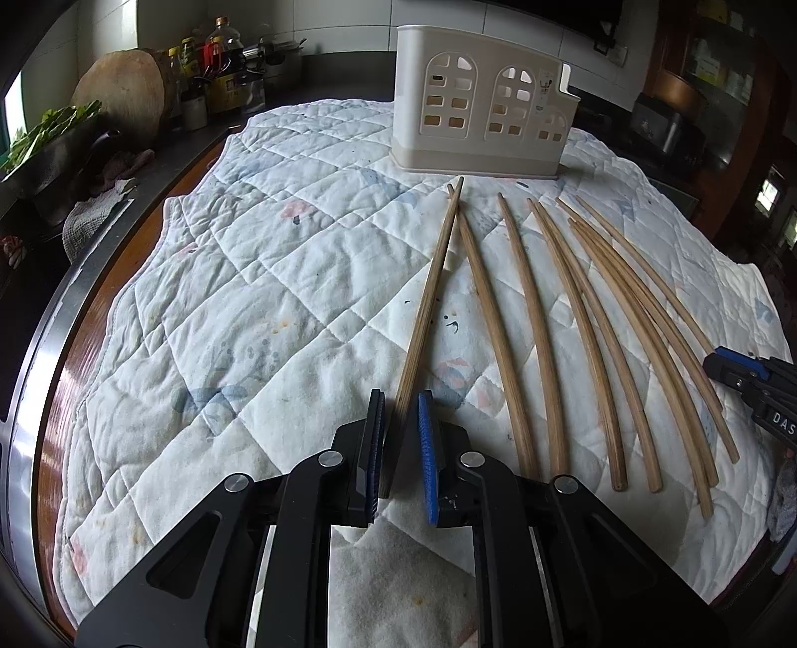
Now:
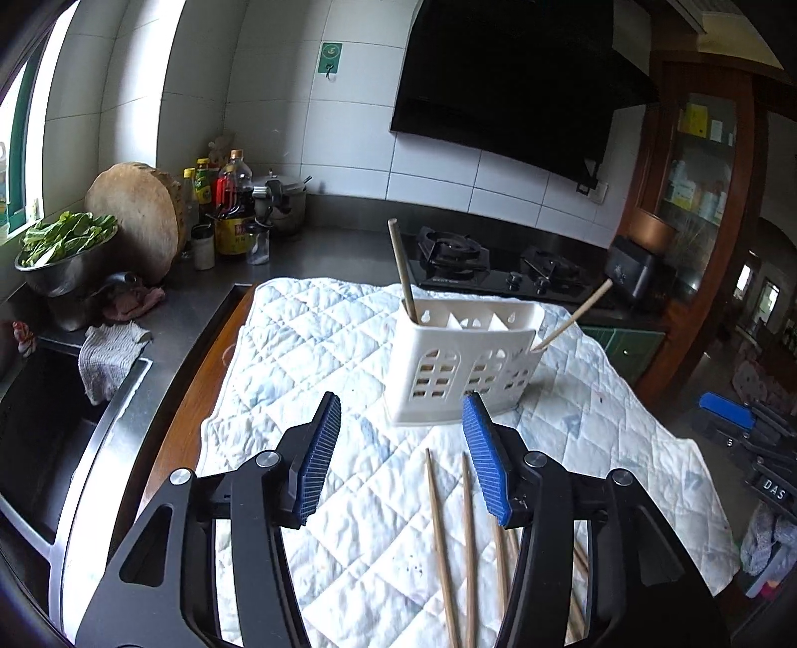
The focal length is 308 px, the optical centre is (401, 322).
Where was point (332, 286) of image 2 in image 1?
[332, 103]
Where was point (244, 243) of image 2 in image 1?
[237, 96]
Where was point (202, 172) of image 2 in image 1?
[188, 49]
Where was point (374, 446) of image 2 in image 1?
[378, 185]
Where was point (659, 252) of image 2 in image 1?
[687, 115]
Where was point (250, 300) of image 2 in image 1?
[243, 128]
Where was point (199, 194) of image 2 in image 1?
[186, 69]
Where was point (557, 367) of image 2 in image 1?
[594, 165]
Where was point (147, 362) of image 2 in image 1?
[129, 200]
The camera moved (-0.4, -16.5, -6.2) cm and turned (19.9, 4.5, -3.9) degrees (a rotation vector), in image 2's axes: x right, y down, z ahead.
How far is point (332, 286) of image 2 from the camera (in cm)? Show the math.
Match in image 1: (332, 103)
Lens distortion: too large to triangulate
Depth by eye: about 61.9 cm
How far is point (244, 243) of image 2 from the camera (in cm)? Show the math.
Match in image 1: (237, 96)
Lens distortion: too large to triangulate
Depth by eye: about 69.3 cm
